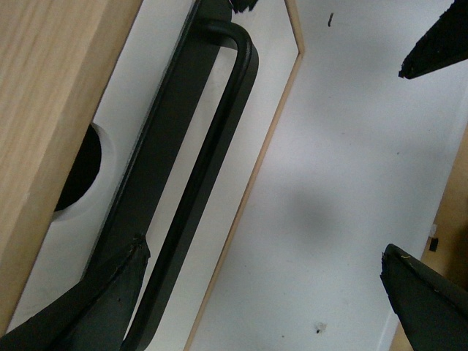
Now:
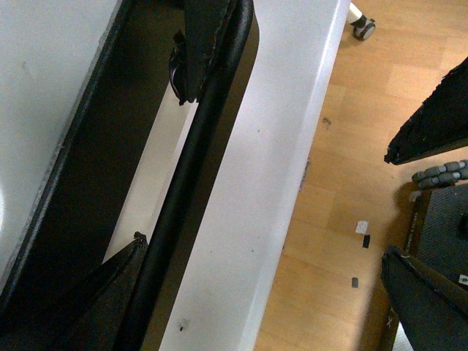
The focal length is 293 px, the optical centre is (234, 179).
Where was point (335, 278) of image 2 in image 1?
hidden
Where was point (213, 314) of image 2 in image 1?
[351, 321]
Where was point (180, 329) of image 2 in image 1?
[317, 331]
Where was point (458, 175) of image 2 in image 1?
out of view
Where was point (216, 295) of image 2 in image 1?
[353, 304]
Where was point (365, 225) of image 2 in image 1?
[433, 228]
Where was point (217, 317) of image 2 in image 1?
[355, 324]
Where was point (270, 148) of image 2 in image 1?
[411, 170]
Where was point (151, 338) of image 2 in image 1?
on the gripper
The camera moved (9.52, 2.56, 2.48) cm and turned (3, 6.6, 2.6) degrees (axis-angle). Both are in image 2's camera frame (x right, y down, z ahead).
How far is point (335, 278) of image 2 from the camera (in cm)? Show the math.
Same point in image 1: hidden, so can't triangulate
Estimated depth: about 88.2 cm
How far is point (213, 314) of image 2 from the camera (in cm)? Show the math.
Same point in image 1: (351, 321)
Lens distortion: small
With the camera's turn undone = (351, 321) rotated by (-3, -6.6, -2.6) degrees = (322, 330)
Parallax in x = 322 - 213 = 109 px
Pixels from centre = 322 - 234 = 88 px
Depth = (focal length * move right - pixels from centre * move ahead) / parallax = (293 * 9.52 - 88 * 2.48) / 109 = (2789.36 - 218.24) / 109 = 2571.12 / 109 = 23.6 cm
